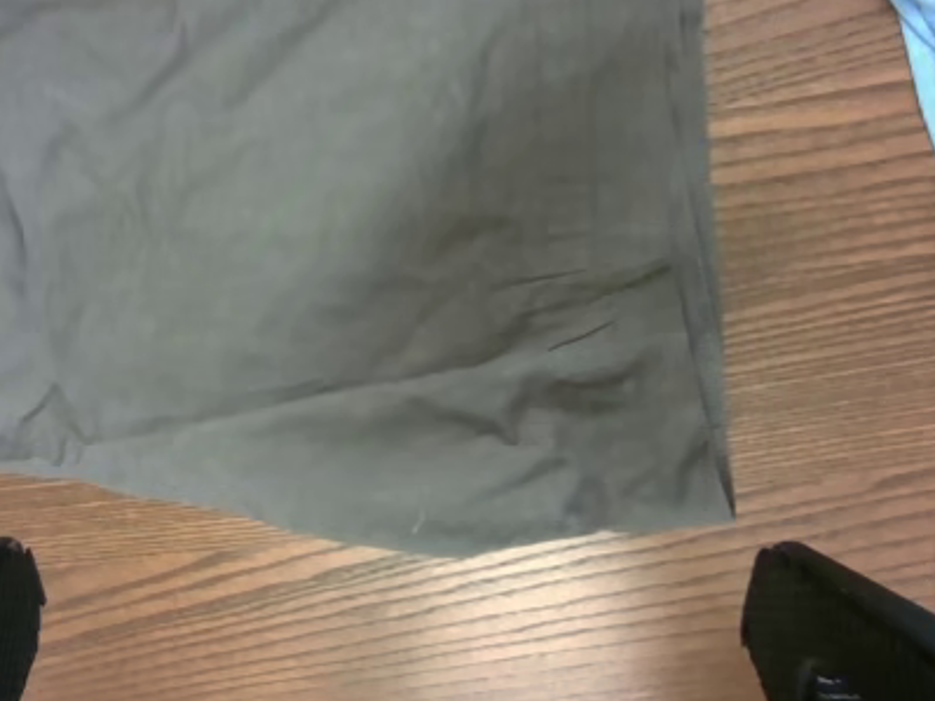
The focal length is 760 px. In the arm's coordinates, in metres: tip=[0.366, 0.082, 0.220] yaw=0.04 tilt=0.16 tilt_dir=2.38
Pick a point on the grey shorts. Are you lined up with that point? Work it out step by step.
Grey shorts: pixel (181, 191)
Going straight down, the gripper lands at: (458, 218)
Error right in the picture ≈ -0.119 m
Error up in the picture ≈ 0.007 m
Picture right, in the arm's axes = (cos(yaw), sin(yaw)) = (cos(0.04), sin(0.04)) = (0.999, 0.040)
Picture up, in the arm's axes = (-sin(yaw), cos(yaw)) = (-0.040, 0.999)
Move = error right * picture right + error up * picture up = -0.119 * (0.999, 0.040) + 0.007 * (-0.040, 0.999) = (-0.119, 0.002) m
New position = tip + move = (0.366, 0.082) + (-0.119, 0.002) = (0.247, 0.084) m
Distance to move = sqrt((-0.119)^2 + 0.002^2) = 0.119 m
Lined up (within 0.02 m)? 0.119 >= 0.02, so no
